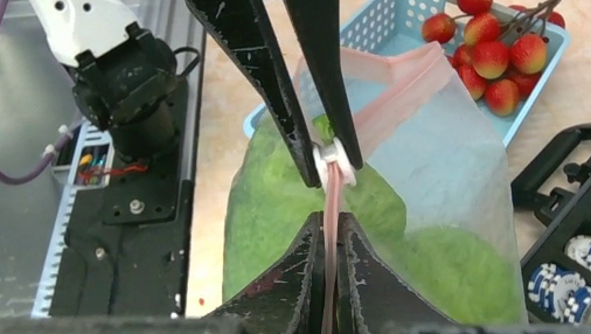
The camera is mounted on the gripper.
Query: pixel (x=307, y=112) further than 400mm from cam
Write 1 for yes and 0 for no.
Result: 0
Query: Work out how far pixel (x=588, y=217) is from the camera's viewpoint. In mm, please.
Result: about 404mm
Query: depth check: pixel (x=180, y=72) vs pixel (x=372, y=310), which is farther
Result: pixel (x=180, y=72)
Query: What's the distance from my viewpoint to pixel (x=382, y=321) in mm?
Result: about 75mm
